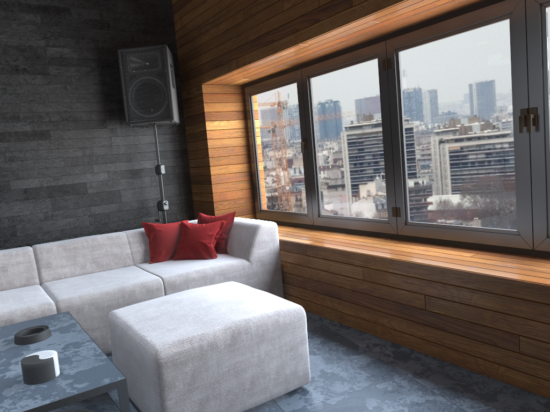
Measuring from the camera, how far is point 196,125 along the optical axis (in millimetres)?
4845

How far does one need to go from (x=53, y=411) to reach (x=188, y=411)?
21.3 inches

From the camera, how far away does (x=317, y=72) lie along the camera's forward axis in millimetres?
3877

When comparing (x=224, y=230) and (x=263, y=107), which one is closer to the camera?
(x=224, y=230)

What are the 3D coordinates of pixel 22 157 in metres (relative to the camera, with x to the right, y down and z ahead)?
(-2.25, -0.42, 4.23)

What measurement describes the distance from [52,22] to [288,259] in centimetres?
304

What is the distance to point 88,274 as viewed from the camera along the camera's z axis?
358cm

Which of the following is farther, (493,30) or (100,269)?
(100,269)

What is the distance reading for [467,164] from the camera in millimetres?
2875

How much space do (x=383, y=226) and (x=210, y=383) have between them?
1.86m

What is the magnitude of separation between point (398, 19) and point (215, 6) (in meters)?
1.96

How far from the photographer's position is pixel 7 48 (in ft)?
13.6

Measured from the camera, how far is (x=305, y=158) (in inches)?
163

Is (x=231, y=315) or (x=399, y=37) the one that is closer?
(x=231, y=315)

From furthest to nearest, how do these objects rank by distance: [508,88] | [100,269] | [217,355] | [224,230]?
[224,230], [100,269], [508,88], [217,355]

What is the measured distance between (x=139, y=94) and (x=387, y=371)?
126 inches

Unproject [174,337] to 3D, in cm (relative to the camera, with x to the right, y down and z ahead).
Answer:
(-44, 58, 210)

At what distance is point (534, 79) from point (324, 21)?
4.27ft

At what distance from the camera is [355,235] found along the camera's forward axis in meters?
3.72

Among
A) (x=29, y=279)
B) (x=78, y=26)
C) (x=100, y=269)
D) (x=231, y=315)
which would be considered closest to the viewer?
(x=231, y=315)

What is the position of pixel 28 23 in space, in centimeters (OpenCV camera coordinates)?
(-218, -161, 423)

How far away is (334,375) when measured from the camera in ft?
8.38

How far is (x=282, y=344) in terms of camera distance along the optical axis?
2.32 m
